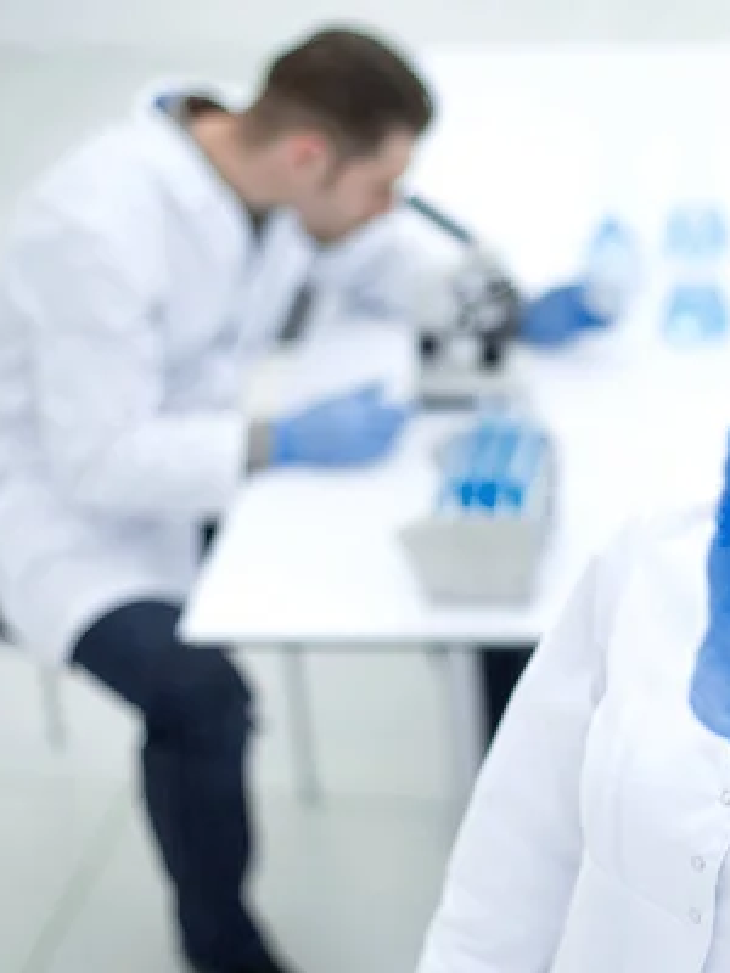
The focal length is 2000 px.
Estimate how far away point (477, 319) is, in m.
2.709
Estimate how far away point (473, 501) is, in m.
2.232
